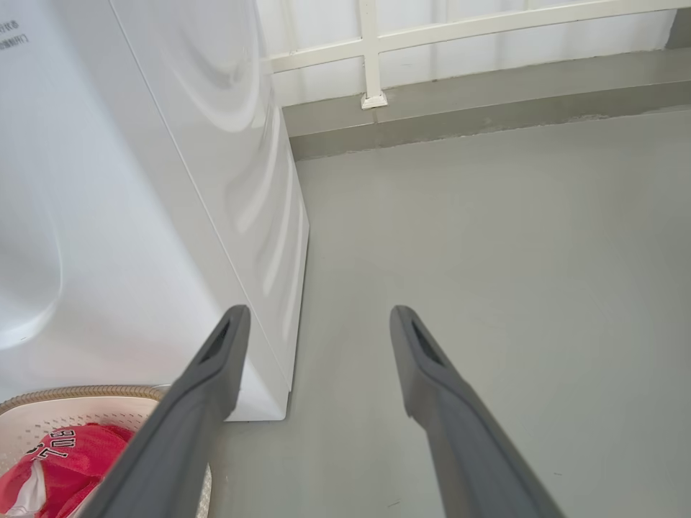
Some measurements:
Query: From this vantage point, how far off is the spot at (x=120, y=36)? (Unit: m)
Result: 0.184 m
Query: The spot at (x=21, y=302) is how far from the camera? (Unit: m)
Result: 0.306 m
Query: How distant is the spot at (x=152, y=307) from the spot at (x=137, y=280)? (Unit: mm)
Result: 35 mm
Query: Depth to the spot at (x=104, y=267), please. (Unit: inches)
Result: 9.9 in
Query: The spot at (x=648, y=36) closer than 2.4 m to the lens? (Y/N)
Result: Y
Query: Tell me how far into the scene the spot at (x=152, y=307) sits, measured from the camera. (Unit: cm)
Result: 28.7 cm
